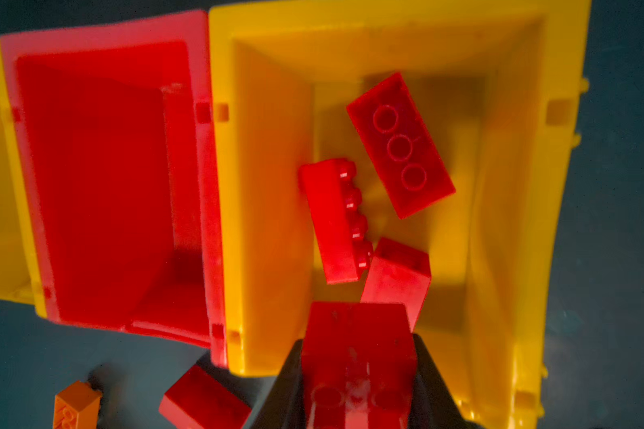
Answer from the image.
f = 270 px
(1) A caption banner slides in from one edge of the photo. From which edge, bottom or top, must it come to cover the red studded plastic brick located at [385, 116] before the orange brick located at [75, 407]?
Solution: top
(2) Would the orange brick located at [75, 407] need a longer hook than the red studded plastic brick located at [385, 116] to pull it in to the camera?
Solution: yes
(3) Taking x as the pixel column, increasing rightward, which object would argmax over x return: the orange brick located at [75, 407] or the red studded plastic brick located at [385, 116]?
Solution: the red studded plastic brick
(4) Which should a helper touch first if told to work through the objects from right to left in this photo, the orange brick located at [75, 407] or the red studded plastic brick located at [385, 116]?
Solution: the red studded plastic brick
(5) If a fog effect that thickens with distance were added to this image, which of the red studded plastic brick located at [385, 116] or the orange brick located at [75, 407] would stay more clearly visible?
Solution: the red studded plastic brick
